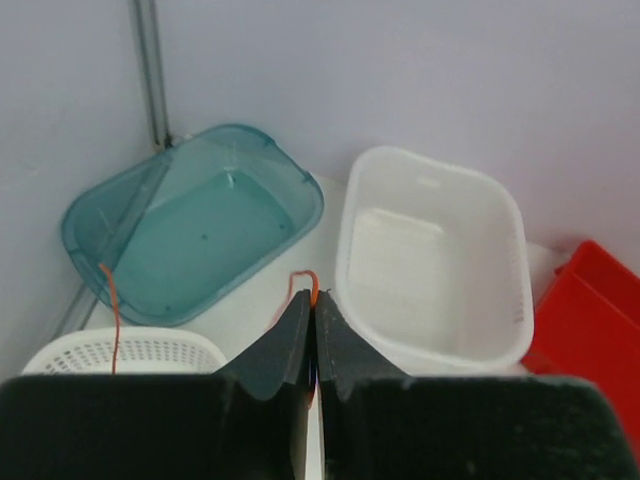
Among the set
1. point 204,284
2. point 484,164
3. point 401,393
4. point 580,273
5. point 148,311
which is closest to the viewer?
point 401,393

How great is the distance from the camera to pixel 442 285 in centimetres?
76.3

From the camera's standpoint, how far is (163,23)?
0.626 m

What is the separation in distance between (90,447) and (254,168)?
0.783 metres

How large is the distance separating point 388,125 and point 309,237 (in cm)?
23.7

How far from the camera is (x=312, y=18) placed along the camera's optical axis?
0.574 meters

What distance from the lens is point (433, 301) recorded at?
2.439 ft

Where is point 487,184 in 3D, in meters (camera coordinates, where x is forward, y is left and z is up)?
(0.724, -0.286, 0.095)

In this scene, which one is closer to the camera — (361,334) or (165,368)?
(361,334)

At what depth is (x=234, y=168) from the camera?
79.4 centimetres

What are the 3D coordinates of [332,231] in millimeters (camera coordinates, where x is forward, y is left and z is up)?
(778, -19, 13)

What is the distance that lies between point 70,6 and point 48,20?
40 mm

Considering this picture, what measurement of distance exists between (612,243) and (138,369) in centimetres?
89.1

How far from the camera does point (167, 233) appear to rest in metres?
0.700

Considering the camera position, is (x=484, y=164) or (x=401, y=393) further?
(x=484, y=164)

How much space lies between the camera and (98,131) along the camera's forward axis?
1.977ft

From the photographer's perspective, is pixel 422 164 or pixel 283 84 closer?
pixel 283 84

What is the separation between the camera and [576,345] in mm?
759

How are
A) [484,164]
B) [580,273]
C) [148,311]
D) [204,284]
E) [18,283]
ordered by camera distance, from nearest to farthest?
[18,283] → [148,311] → [204,284] → [484,164] → [580,273]

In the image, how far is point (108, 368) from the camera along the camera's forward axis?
1.823 feet

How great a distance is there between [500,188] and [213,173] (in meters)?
0.517

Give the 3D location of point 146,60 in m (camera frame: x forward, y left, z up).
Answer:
(0.667, 0.283, 0.290)

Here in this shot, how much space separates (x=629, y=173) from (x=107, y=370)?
85.7 centimetres
